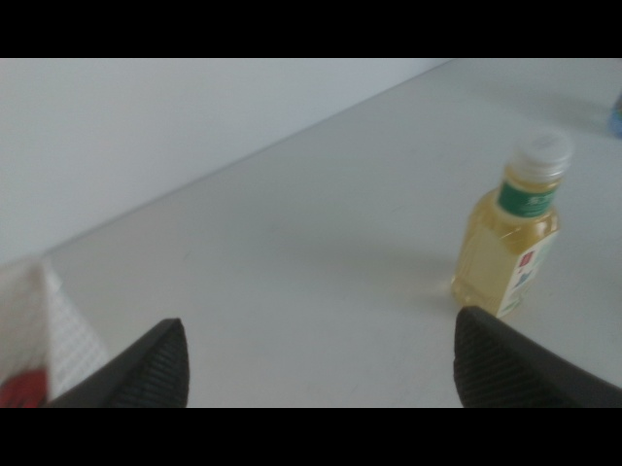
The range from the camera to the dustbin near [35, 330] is 44.8 centimeters.
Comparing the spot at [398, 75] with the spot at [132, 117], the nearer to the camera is the spot at [132, 117].
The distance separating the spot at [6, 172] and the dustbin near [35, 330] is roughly 18.9 centimeters.
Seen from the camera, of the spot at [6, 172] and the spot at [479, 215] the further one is the spot at [6, 172].
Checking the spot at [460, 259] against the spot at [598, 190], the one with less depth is the spot at [460, 259].
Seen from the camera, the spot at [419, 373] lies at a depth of 42.6 centimeters.
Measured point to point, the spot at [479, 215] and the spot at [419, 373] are 16.2 centimeters apart.
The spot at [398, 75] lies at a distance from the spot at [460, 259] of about 37.4 centimeters.
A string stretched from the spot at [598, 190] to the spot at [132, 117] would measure 56.8 centimeters.
